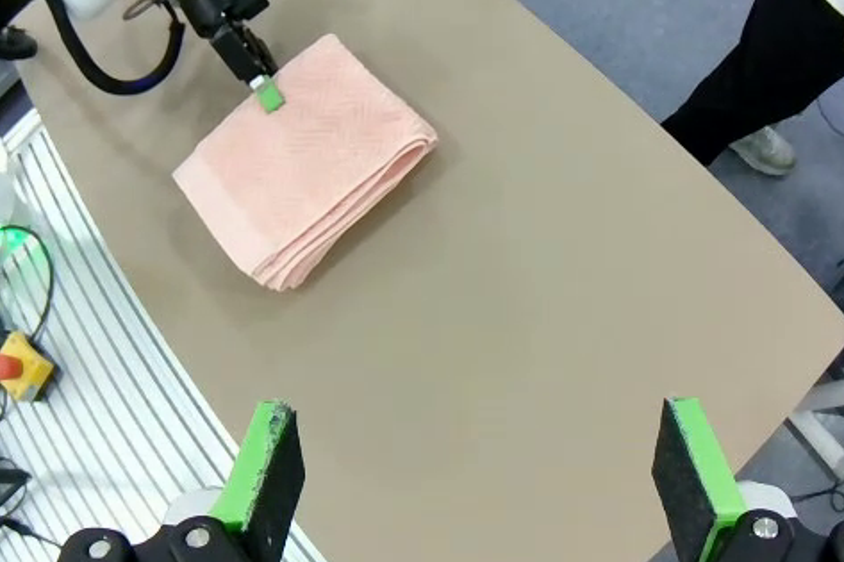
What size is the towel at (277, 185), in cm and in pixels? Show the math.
True size: about 24.5 cm
Edges: (222, 243), (378, 82)
Size in the image = sqrt((378 - 222)^2 + (243 - 82)^2) = 224 px
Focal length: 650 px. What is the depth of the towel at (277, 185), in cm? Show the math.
Depth = focal length * true size / size in the image = 650 * 24.5 / 224 = 71.1 cm
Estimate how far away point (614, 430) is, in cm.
62.8
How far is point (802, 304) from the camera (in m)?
0.650
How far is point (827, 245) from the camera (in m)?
1.586
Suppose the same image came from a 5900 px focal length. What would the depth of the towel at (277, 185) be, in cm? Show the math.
Depth = focal length * true size / size in the image = 5900 * 24.5 / 224 = 645.3 cm
